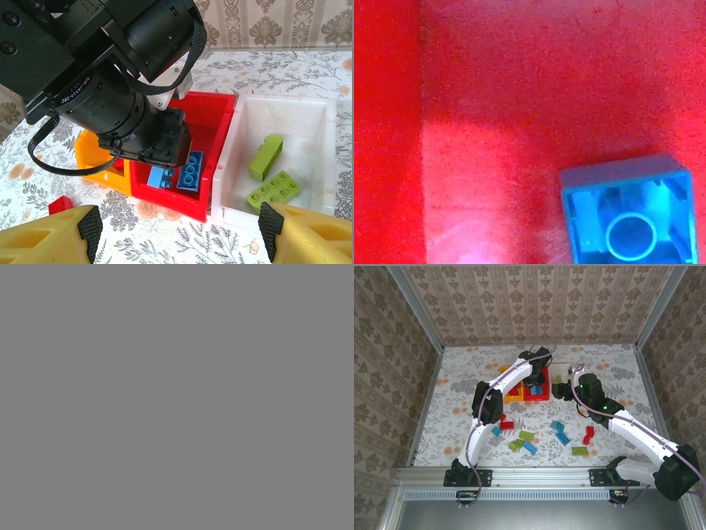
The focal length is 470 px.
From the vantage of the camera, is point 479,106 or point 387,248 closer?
point 387,248

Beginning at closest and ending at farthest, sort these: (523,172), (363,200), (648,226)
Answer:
(363,200) < (648,226) < (523,172)

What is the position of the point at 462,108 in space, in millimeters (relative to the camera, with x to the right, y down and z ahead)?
(-19, -7, 134)

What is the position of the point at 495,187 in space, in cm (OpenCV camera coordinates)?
(-1.0, 1.7, 13.8)

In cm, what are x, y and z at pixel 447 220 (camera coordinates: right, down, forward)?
(-2.5, 2.7, 14.0)

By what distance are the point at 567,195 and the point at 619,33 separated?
0.047m

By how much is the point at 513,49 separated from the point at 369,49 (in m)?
0.044

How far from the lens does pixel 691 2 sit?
5.03 inches

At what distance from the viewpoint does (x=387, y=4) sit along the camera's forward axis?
4.19 inches

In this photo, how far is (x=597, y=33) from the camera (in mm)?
130

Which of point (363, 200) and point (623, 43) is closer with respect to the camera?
point (363, 200)

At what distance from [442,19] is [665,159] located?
0.073 metres

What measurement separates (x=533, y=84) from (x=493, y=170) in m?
0.028

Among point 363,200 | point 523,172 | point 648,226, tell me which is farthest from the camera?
point 523,172

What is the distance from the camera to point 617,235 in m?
0.119

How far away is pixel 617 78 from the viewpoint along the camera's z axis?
0.132 metres

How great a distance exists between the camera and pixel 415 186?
13.1cm

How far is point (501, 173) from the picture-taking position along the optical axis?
0.137m

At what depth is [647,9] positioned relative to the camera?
12.8 cm

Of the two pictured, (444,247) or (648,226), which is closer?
(648,226)

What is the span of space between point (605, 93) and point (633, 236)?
41mm

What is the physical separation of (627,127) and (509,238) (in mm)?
48

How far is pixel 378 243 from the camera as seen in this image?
10.7 centimetres
